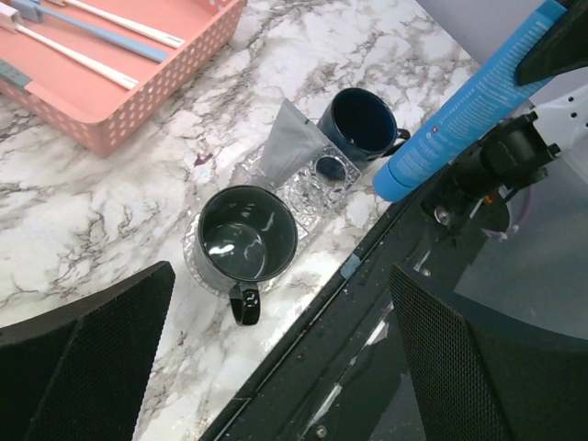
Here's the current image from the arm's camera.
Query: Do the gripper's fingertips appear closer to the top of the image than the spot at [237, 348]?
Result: Yes.
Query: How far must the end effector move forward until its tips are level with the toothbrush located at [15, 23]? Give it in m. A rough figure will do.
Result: About 0.34 meters.
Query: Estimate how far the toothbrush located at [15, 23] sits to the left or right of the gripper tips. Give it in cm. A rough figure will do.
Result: 30 centimeters left.
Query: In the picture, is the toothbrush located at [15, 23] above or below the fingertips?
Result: Above.
